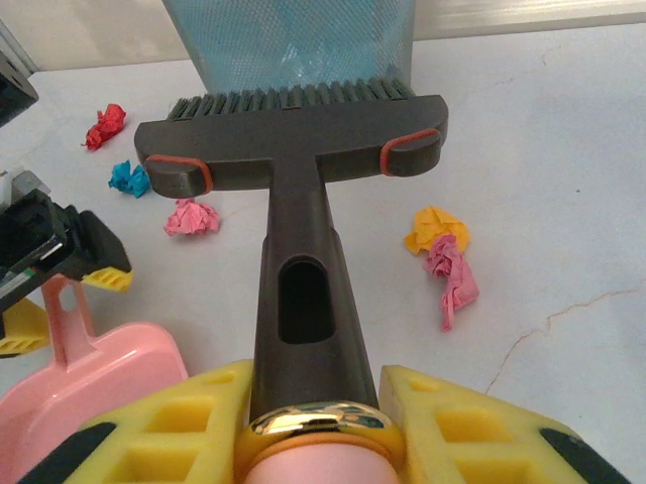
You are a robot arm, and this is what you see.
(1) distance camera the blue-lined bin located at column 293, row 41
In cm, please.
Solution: Looks like 30.3 cm.
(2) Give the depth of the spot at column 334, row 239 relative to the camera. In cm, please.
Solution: 10.7 cm, roughly.
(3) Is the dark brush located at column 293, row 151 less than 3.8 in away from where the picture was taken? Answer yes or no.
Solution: no
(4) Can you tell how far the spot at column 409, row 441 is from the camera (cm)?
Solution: Close to 6.2 cm.
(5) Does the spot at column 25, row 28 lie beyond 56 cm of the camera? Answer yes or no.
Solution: yes
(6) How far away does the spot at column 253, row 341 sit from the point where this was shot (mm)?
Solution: Its depth is about 296 mm.
